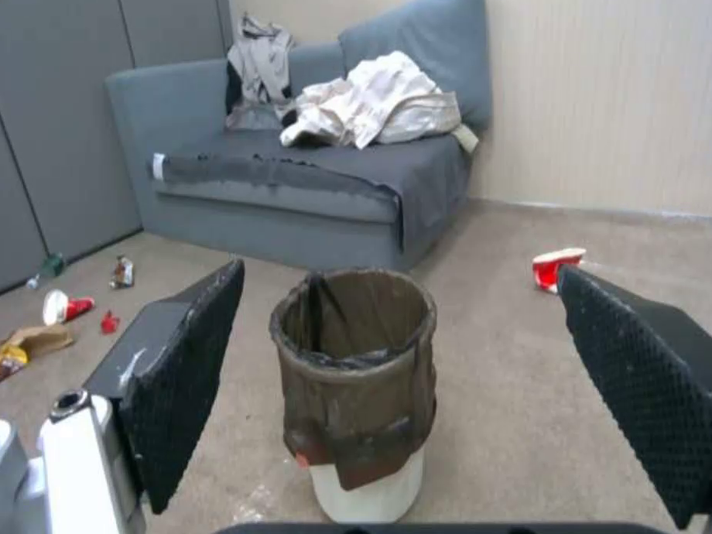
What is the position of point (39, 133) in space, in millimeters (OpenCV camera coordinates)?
(-1283, -407, 1569)

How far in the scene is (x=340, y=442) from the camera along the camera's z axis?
0.513 meters

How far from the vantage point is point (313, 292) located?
676 mm

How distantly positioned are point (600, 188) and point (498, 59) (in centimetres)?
55.4

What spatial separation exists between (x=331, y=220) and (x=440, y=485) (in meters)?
0.738

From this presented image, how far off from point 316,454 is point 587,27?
148.8 cm

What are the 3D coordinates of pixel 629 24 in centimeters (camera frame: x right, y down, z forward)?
(94.2, -62.6, 131.8)

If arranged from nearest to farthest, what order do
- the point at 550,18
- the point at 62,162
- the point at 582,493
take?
the point at 582,493, the point at 550,18, the point at 62,162

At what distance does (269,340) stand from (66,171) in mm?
1263

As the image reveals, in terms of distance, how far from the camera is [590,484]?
0.619m

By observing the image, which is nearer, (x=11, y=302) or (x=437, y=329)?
(x=437, y=329)

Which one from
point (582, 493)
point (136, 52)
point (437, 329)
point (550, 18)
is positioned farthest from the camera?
point (136, 52)

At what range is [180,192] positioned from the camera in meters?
1.606

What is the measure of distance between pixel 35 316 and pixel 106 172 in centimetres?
64.2

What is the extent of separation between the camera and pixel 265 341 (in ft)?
3.485

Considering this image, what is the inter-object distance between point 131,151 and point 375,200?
1.303 metres

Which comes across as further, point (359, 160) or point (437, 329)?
point (359, 160)

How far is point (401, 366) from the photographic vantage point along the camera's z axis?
1.581 ft

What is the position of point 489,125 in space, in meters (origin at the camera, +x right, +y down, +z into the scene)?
(0.574, -0.449, 1.641)

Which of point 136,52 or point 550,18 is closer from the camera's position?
point 550,18

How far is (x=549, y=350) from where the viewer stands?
0.894 metres

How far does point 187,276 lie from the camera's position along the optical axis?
57.62 inches

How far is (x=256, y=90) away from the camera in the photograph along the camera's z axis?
1956 mm
